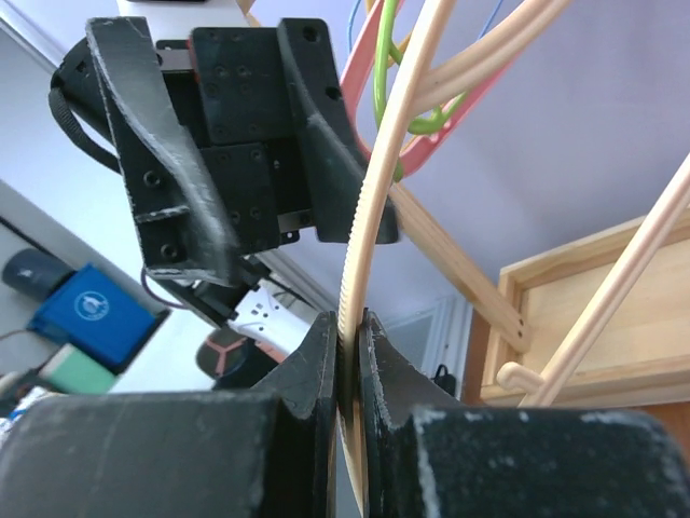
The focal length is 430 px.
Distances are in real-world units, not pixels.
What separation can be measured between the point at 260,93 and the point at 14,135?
2379 mm

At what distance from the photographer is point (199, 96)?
184 mm

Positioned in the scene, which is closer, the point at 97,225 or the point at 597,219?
the point at 597,219

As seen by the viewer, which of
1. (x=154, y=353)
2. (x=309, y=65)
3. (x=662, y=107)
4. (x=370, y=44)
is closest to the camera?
(x=309, y=65)

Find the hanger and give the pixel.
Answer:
(368, 210)

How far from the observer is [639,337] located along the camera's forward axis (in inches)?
19.07

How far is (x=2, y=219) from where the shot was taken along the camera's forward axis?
6.624ft

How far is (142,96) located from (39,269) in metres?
2.209

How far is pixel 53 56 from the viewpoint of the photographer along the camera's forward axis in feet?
2.231

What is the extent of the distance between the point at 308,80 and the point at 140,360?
204.1 centimetres

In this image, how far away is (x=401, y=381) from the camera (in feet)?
0.270

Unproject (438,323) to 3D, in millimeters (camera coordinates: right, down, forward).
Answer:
(157, 106, 788)

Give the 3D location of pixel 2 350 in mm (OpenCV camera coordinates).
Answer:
(-1521, 365, 1814)

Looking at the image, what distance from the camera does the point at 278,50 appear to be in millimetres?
192

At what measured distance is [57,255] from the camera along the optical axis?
2.096m

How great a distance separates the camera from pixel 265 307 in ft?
1.826

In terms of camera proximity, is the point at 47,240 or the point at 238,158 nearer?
the point at 238,158

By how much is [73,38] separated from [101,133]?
0.603 metres
